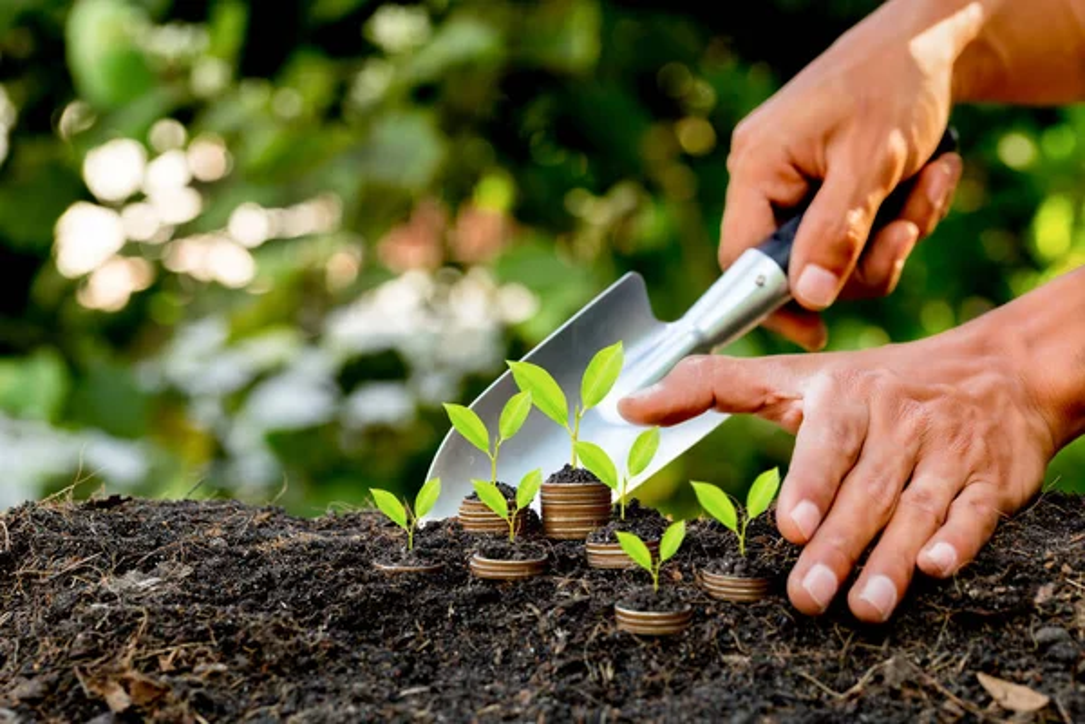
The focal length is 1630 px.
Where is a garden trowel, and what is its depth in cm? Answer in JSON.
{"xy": [637, 371], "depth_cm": 68.2}
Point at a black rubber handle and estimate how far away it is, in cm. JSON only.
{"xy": [879, 219], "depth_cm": 76.1}
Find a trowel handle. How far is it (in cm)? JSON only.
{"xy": [765, 279], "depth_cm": 70.1}
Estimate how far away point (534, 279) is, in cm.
89.7
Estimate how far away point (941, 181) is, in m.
0.748
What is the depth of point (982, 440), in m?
0.586
